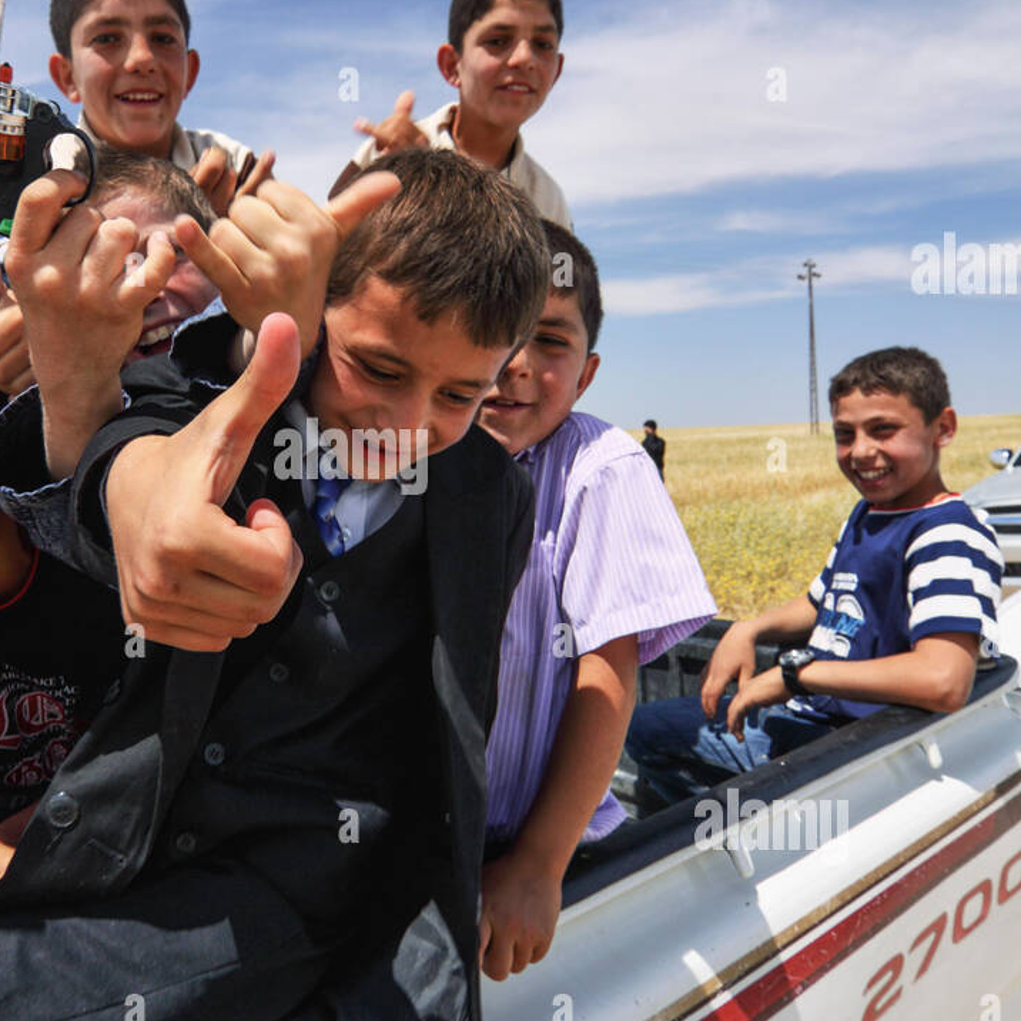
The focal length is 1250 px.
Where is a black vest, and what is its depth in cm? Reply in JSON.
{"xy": [321, 725], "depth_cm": 93.4}
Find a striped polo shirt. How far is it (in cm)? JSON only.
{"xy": [585, 601], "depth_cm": 118.9}
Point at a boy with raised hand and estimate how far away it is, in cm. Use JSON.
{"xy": [260, 688], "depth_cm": 91.4}
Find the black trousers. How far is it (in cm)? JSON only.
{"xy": [33, 990], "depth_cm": 81.6}
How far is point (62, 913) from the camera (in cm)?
87.5
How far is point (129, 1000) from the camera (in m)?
0.813
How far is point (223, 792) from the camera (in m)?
0.897
